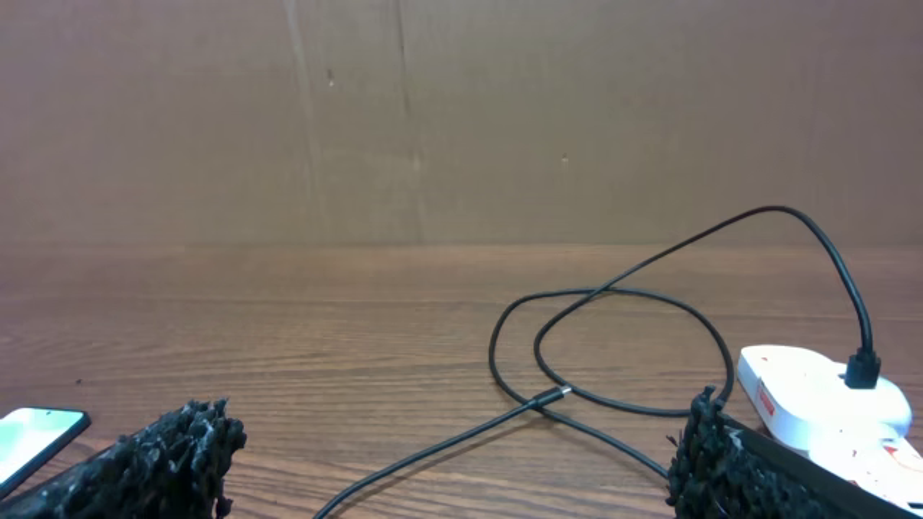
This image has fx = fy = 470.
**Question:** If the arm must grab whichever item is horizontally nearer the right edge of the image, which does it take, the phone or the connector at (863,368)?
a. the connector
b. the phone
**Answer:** a.

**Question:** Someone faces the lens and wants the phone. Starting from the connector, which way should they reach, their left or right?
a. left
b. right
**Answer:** b.

